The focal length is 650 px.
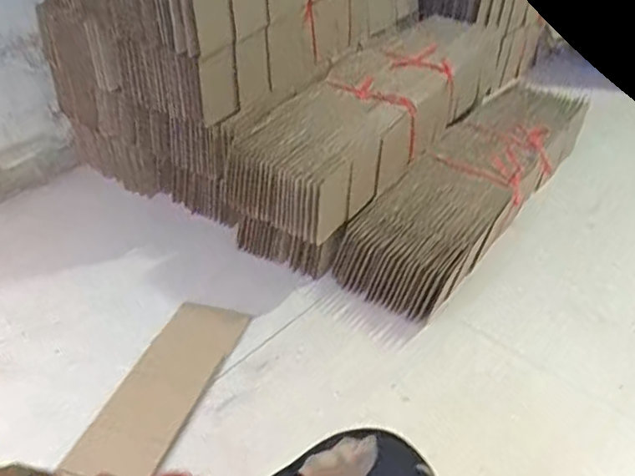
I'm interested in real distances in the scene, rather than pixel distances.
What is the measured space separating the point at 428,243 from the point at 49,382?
2.312 feet

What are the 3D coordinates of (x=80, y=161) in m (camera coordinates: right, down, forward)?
(-0.544, -0.176, 1.485)

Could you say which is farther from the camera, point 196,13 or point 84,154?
point 84,154

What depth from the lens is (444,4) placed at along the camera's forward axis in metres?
1.481

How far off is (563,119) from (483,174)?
0.295 m

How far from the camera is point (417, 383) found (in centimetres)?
100.9

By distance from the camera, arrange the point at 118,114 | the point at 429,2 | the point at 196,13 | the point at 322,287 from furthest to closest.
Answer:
the point at 429,2, the point at 118,114, the point at 322,287, the point at 196,13

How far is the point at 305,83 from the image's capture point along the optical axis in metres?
1.303

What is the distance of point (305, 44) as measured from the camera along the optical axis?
49.98 inches

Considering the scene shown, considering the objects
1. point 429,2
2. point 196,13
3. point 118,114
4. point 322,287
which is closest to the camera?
point 196,13

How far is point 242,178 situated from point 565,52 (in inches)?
43.74

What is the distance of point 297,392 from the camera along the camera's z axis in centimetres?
102.5

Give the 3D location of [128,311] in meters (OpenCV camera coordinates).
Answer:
(-0.352, 0.136, 1.202)

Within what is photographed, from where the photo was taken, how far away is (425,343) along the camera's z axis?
1074mm

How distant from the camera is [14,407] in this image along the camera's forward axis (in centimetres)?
114.1

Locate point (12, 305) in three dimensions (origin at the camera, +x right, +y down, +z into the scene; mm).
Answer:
(-524, 116, 1110)

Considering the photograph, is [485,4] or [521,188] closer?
[521,188]

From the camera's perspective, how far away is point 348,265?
3.740ft

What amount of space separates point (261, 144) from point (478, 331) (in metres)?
0.478

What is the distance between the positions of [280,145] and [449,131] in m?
0.425

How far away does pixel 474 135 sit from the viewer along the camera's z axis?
1.332 metres

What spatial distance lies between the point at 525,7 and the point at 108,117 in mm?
1062

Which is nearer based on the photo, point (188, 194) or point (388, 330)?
point (388, 330)
